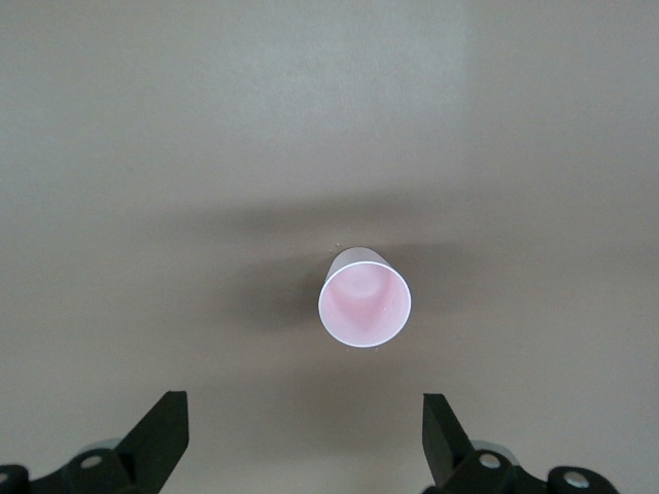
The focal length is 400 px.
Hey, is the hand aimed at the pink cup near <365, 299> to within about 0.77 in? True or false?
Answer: False
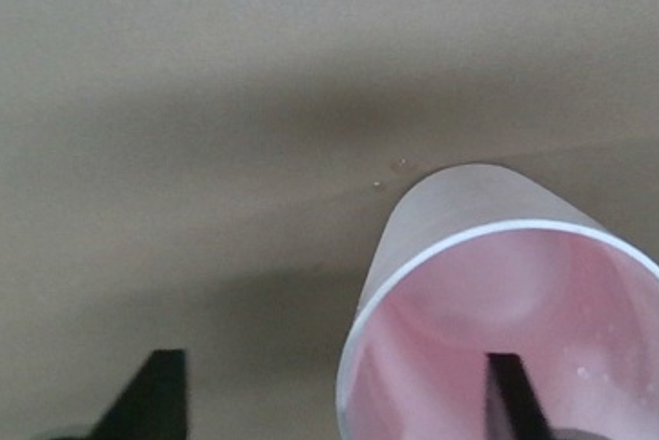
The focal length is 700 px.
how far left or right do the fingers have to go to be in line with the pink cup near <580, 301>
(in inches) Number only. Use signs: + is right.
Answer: 2.7
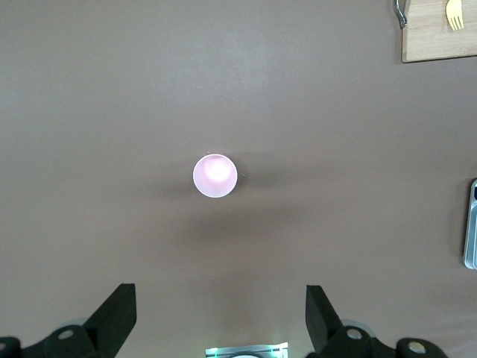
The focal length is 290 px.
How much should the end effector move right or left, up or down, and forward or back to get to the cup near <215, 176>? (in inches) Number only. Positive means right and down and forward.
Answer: -1.5, -1.6, 14.9
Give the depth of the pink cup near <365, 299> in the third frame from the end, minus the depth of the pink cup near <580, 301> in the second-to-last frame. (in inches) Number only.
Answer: 8.1
